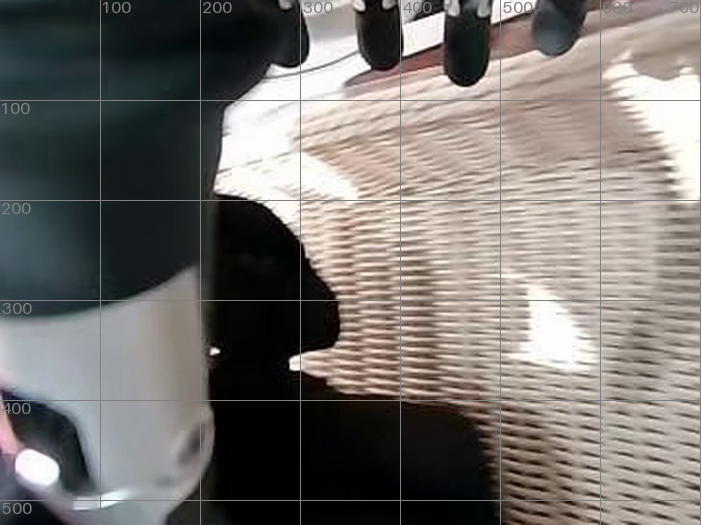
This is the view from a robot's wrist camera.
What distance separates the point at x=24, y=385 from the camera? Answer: approximately 3.2 in
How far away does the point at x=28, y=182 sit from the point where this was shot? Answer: approximately 2.5 in
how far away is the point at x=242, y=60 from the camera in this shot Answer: approximately 2.5 in
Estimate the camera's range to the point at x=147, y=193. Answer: approximately 2.7 in
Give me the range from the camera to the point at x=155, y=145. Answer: approximately 2.6 in
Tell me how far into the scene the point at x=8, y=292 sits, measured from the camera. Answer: approximately 2.9 in
